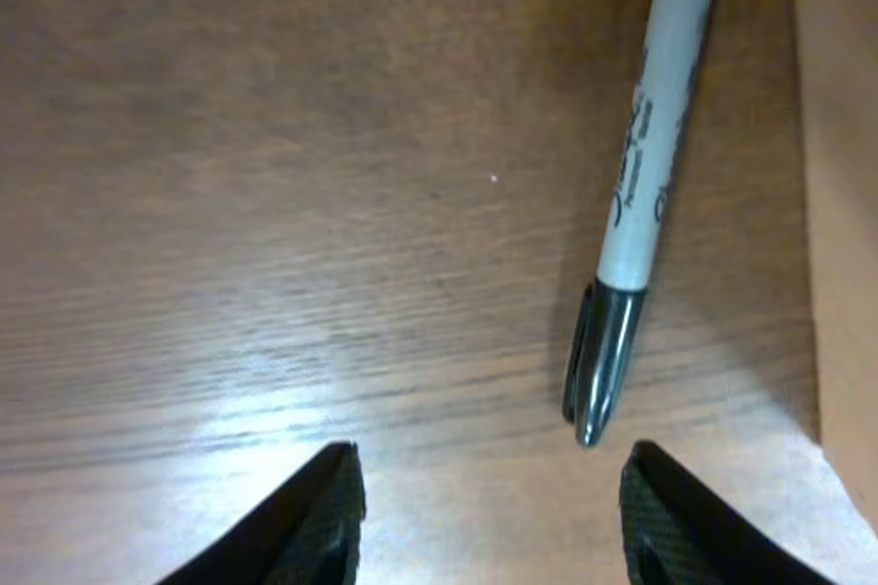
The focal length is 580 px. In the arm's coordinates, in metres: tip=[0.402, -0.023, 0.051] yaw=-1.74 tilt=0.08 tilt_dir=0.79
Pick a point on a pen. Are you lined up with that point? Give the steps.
Pen: at (600, 344)
Spot straight below the gripper: (515, 304)
Error right in the picture ≈ 0.023 m
Error up in the picture ≈ -0.007 m
Picture right, in the arm's axes = (cos(yaw), sin(yaw)) = (cos(-1.74), sin(-1.74)) = (-0.168, -0.986)
Picture up, in the arm's axes = (-sin(yaw), cos(yaw)) = (0.986, -0.168)
Move = error right * picture right + error up * picture up = 0.023 * (-0.168, -0.986) + (-0.007) * (0.986, -0.168) = (-0.011, -0.022) m
New position = tip + move = (0.402, -0.023) + (-0.011, -0.022) = (0.391, -0.045) m
Distance to move = sqrt((-0.011)^2 + (-0.022)^2) = 0.025 m
Lined up (within 0.02 m)? 0.025 >= 0.02, so no
